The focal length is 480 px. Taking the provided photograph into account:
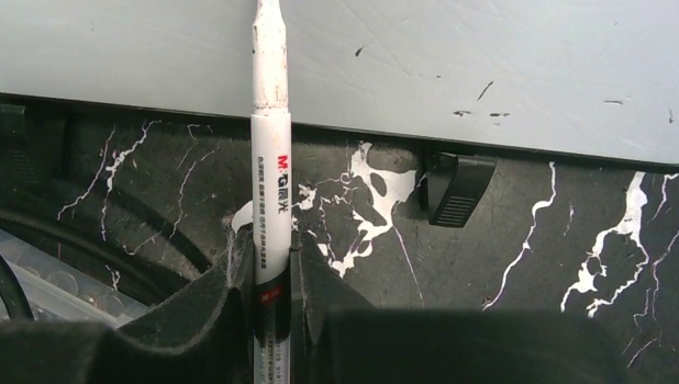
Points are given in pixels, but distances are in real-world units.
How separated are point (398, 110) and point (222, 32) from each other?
0.060m

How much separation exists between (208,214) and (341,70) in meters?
0.082

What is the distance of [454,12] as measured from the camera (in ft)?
0.393

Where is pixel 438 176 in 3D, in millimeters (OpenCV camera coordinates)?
(34, -6, 170)

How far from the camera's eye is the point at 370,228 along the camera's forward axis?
0.625ft

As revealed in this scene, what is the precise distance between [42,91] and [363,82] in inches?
3.95

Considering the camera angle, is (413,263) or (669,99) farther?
(413,263)

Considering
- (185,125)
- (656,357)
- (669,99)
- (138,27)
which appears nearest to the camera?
(138,27)

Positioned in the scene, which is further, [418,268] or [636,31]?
[418,268]

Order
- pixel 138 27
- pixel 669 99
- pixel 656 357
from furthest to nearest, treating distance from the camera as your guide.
pixel 656 357 > pixel 669 99 > pixel 138 27

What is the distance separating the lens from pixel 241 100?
0.488 ft

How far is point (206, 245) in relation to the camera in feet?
0.603

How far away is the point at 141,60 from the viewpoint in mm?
133

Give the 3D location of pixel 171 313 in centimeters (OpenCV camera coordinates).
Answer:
(-2.9, 2.1, 8.0)

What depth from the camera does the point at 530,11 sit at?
12.0cm

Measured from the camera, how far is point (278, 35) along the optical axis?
111mm

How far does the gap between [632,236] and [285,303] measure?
154mm

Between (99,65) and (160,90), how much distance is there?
0.019 meters

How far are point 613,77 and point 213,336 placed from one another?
13.1 cm

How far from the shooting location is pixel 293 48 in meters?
0.130

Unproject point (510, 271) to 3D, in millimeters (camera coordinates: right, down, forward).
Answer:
(68, 32, 198)

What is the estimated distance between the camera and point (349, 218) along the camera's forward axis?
0.621ft

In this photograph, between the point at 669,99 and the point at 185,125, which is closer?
the point at 669,99
